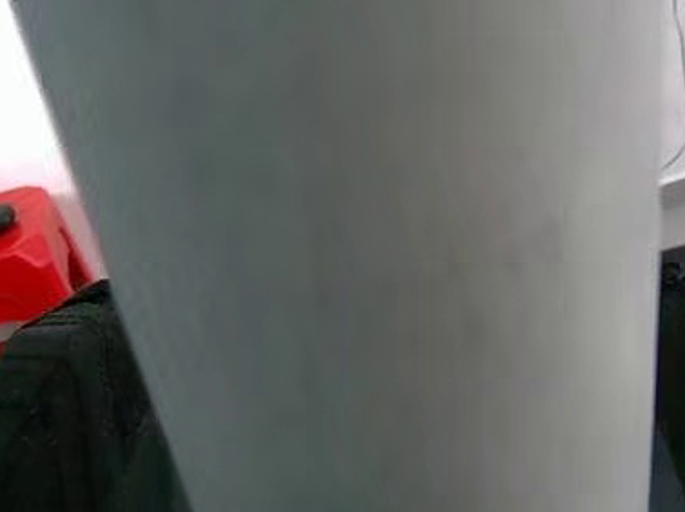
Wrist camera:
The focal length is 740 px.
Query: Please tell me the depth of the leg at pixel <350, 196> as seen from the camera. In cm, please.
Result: 5.0 centimetres
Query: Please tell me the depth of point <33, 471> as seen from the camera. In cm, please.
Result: 6.7 centimetres
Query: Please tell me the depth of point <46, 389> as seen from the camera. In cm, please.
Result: 7.1 centimetres
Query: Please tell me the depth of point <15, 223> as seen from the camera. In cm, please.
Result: 103.3 centimetres
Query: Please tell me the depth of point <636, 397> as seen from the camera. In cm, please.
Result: 6.8 centimetres
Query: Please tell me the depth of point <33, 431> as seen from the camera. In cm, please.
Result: 6.8 centimetres
